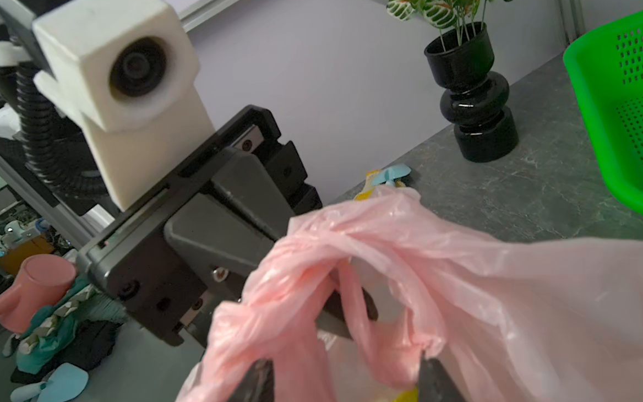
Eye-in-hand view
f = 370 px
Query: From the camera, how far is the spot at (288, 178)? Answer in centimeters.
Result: I'd estimate 19.3 centimeters.
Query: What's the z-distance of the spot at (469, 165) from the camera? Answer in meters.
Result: I'd estimate 0.580 meters.
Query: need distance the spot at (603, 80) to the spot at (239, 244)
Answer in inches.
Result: 23.0 inches or so.
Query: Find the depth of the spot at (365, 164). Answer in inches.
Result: Approximately 29.0 inches.
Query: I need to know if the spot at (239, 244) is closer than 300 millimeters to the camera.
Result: yep
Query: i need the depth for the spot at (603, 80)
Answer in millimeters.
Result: Approximately 492 millimeters.
